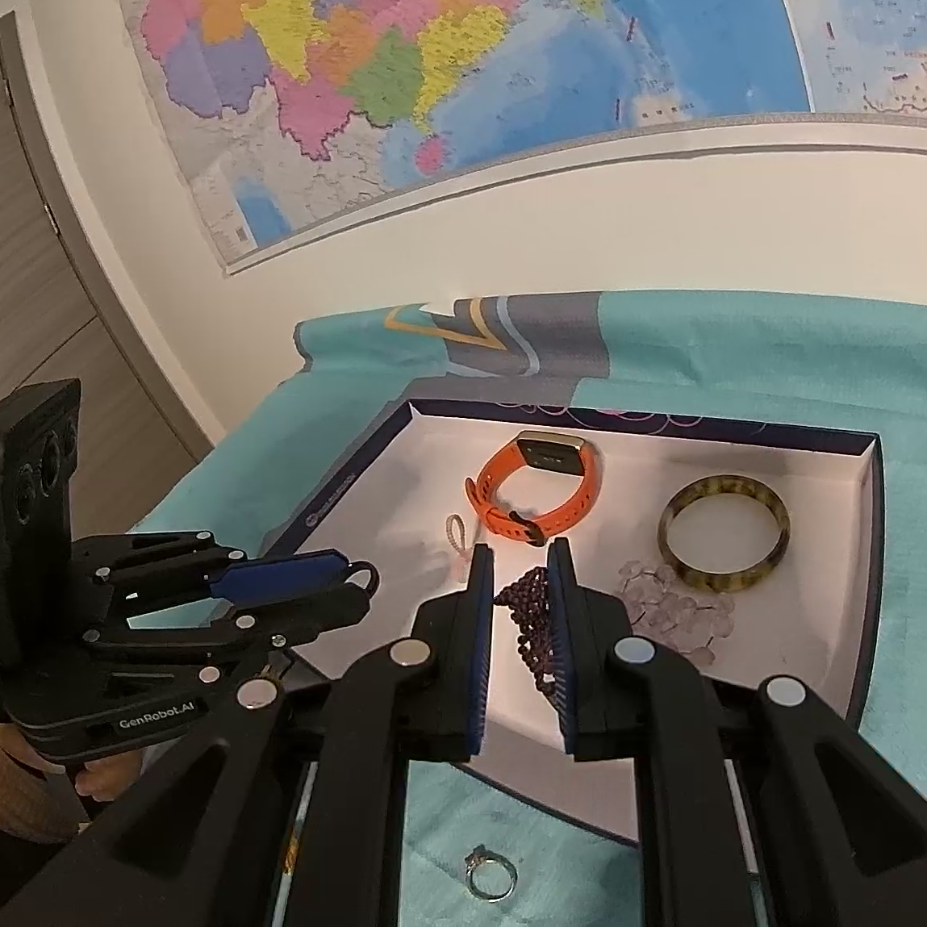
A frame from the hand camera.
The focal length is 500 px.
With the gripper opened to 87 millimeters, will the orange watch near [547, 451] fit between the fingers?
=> Yes.
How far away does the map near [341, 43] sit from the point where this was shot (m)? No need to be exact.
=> 0.30 meters.
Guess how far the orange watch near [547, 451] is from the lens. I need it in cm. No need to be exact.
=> About 27 centimeters from the camera.
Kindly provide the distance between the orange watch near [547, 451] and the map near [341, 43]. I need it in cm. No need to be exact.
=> I'd say 37 centimeters.
